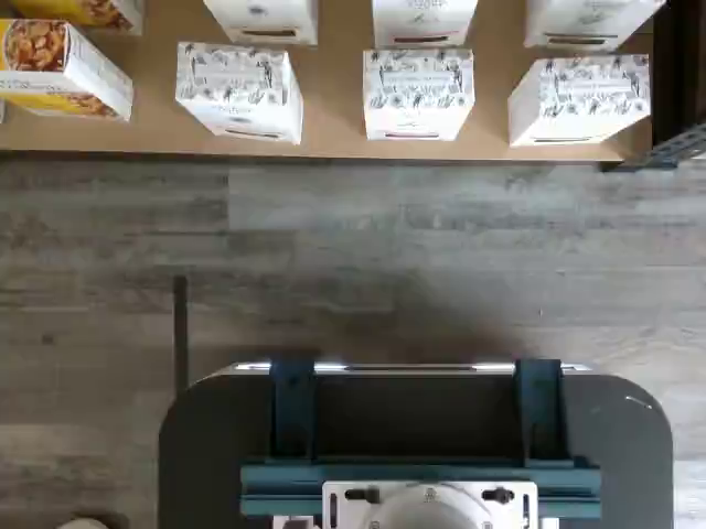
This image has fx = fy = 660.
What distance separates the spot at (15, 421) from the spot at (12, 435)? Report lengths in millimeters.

Close to 22 millimeters.

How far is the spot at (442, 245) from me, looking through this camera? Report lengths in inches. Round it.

39 inches or so.

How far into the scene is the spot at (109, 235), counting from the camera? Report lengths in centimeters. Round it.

Looks like 101 centimeters.

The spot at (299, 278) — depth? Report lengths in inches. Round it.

That's 39 inches.

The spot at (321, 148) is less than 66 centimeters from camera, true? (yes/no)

no

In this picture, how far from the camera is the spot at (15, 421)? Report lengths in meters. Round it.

Close to 1.01 meters.

